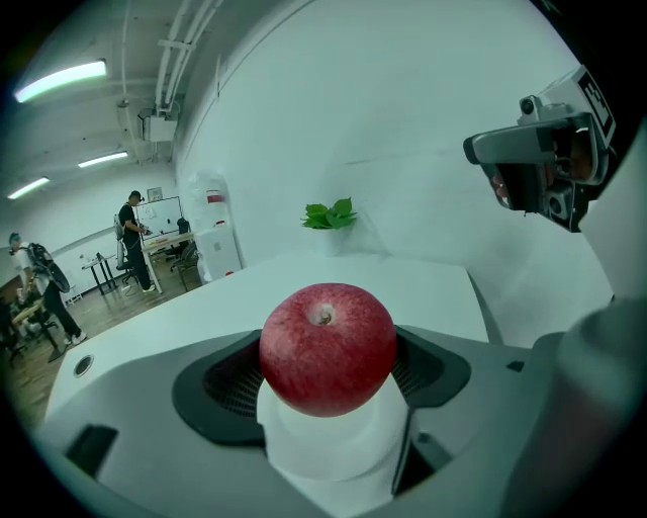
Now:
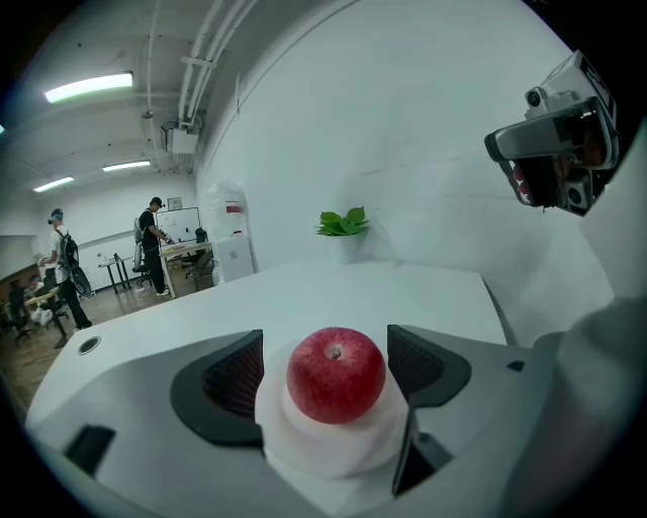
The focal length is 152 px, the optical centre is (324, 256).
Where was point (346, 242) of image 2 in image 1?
[333, 234]
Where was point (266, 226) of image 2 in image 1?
[250, 215]
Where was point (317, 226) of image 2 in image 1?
[303, 218]
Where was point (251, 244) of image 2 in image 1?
[235, 234]
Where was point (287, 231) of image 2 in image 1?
[272, 221]
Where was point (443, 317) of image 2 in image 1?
[428, 314]
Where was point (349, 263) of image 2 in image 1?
[336, 256]
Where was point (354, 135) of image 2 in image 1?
[341, 122]
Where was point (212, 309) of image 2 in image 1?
[202, 312]
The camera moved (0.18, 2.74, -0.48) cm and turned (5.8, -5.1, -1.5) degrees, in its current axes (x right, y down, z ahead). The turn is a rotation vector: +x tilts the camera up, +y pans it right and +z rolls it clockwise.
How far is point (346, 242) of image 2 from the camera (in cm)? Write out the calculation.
Match in image 1: (333, 234)
Lens distortion: small
With the camera's turn undone = (333, 234) rotated by (-5.8, 5.1, 1.5) degrees = (347, 250)
Disparity in y = 250 − 242 = 8 px, too small to triangulate
Estimated depth ≈ 48.8 cm
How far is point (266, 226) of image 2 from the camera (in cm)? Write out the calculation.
Match in image 1: (250, 215)
Lens distortion: small
With the camera's turn undone = (250, 215) rotated by (-5.8, 5.1, 1.5) degrees = (268, 231)
Disparity in y = 231 − 226 = 5 px, too small to triangulate
Estimated depth ≈ 103.9 cm
